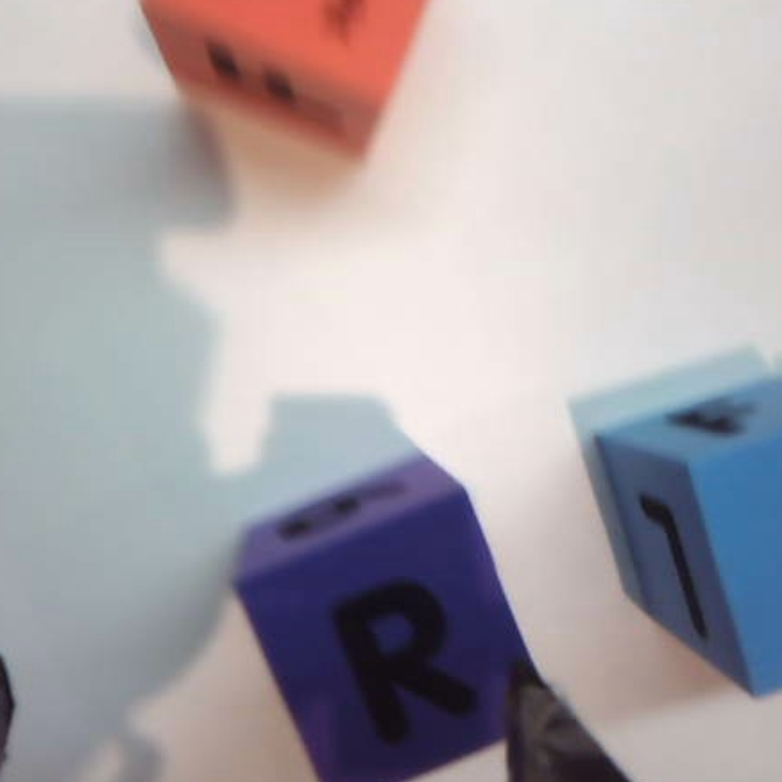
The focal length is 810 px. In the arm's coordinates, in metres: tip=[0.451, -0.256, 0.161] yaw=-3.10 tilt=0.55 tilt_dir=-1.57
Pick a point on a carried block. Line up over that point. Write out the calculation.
Carried block: pixel (754, 491)
Going straight down, the gripper lands at: (277, 569)
Gap right in the image ≈ 0.096 m
Gap up in the image ≈ 0.017 m
Image right, in the arm's axes = (cos(yaw), sin(yaw)) = (cos(-3.10), sin(-3.10)) = (-0.999, -0.042)
Image up, in the arm's axes = (-sin(yaw), cos(yaw)) = (0.042, -0.999)
Move = gap right × image right + gap up × image up = 0.096 × (-0.999, -0.042) + 0.017 × (0.042, -0.999) = (-0.095, -0.021) m
Goal = tip + move = (0.451, -0.256) + (-0.095, -0.021) = (0.356, -0.277) m
Length of the move = √((-0.095)² + (-0.021)²) = 0.097 m
Lined up before moving (within 0.02 m)? 0.097 ≥ 0.02, so no
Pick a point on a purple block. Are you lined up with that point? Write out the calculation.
Purple block: pixel (380, 616)
Going straight down, the gripper lands at: (277, 569)
Gap right in the image ≈ 0.021 m
Gap up in the image ≈ -0.010 m
Image right, in the arm's axes = (cos(yaw), sin(yaw)) = (cos(-3.10), sin(-3.10)) = (-0.999, -0.042)
Image up, in the arm's axes = (-sin(yaw), cos(yaw)) = (0.042, -0.999)
Move = gap right × image right + gap up × image up = 0.021 × (-0.999, -0.042) + (-0.010) × (0.042, -0.999) = (-0.021, 0.009) m
Goal = tip + move = (0.451, -0.256) + (-0.021, 0.009) = (0.430, -0.247) m
Length of the move = √((-0.021)² + 0.009²) = 0.023 m
Lined up (within 0.02 m)? 0.023 ≥ 0.02, so no
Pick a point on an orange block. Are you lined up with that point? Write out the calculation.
Orange block: pixel (292, 22)
Going straight down, the gripper lands at: (277, 569)
Gap right in the image ≈ 0.000 m
Gap up in the image ≈ 0.104 m
Image right, in the arm's axes = (cos(yaw), sin(yaw)) = (cos(-3.10), sin(-3.10)) = (-0.999, -0.042)
Image up, in the arm's axes = (-sin(yaw), cos(yaw)) = (0.042, -0.999)
Move = gap right × image right + gap up × image up = 0.000 × (-0.999, -0.042) + 0.104 × (0.042, -0.999) = (0.004, -0.104) m
Goal = tip + move = (0.451, -0.256) + (0.004, -0.104) = (0.455, -0.360) m
Length of the move = √(0.004² + (-0.104)²) = 0.104 m
Lined up (within 0.02 m)? 0.104 ≥ 0.02, so no
